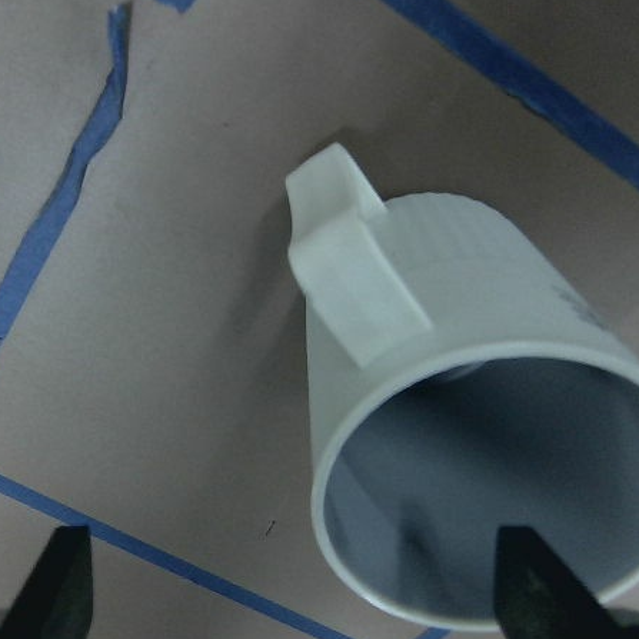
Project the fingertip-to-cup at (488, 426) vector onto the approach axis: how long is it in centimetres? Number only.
6.2

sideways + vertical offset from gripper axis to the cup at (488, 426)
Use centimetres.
7.2 to the right and 1.0 up

